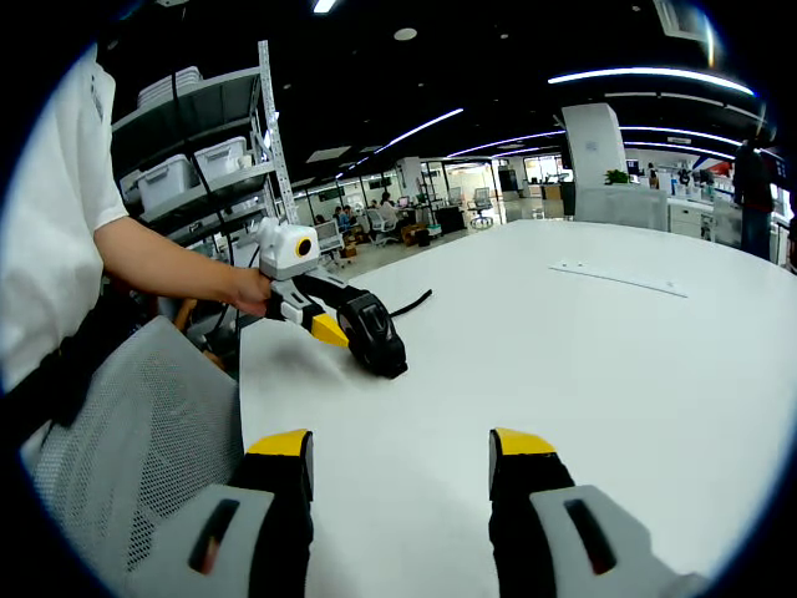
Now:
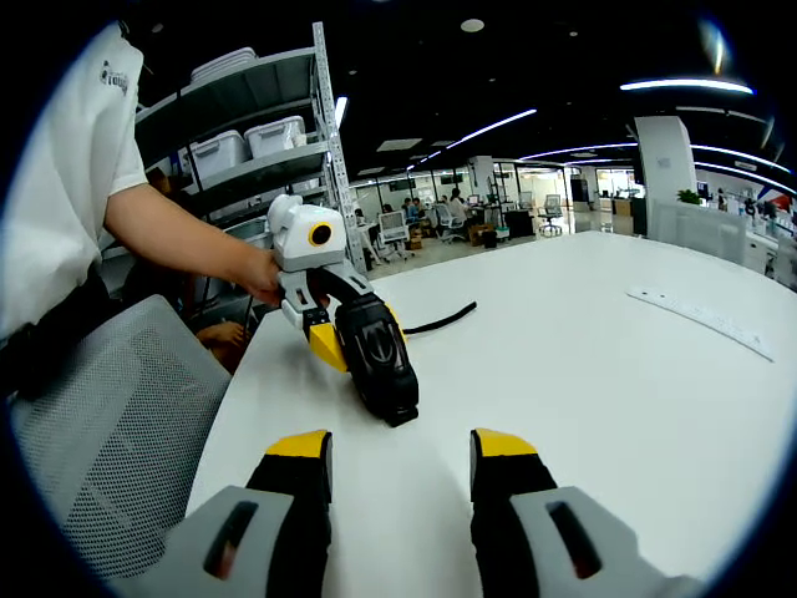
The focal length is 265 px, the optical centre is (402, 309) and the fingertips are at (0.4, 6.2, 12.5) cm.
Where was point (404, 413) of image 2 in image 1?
[398, 367]
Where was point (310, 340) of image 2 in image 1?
[313, 330]
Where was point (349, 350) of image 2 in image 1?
[352, 332]
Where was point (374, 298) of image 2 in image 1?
[356, 290]
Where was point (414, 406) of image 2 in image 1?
[403, 362]
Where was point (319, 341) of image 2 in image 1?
[323, 328]
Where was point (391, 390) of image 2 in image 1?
[387, 352]
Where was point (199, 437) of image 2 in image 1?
[225, 441]
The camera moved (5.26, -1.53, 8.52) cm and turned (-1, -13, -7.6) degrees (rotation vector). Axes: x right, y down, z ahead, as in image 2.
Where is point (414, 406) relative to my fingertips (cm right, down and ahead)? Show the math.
In image 1: (403, 362)
Lens distortion: small
Without the rotation = (403, 362) rotated by (1, 13, 7.6) degrees = (457, 362)
Parallax in y = 362 - 406 = -44 px
Pixels from centre = 362 - 309 = 53 px
Depth = (focal length * move down - pixels from centre * move ahead) / parallax = (265 * (-1.53) - 53 * 8.52) / (-44) = (-405.45 - 451.56) / (-44) = -857.01 / (-44) = 19.5 cm
Right of the camera: about 0.9 cm
Down from the camera: about 7.6 cm
Offset = (right, down, depth) - fingertips = (0.9, 7.6, 19.5) - (0.4, 6.2, 12.5) = (0.5, 1.4, 7.0) cm
If I closed now, would that point be between the fingertips? no
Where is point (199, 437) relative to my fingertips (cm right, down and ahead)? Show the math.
In image 1: (225, 441)
Lens distortion: too large to triangulate
Depth by eye: about 20.0 cm
Right of the camera: about -22.3 cm
Down from the camera: about 14.1 cm
Offset = (right, down, depth) - fingertips = (-22.3, 14.1, 20.0) - (0.4, 6.2, 12.5) = (-22.7, 7.9, 7.5) cm
If I closed now, would that point be between the fingertips? no
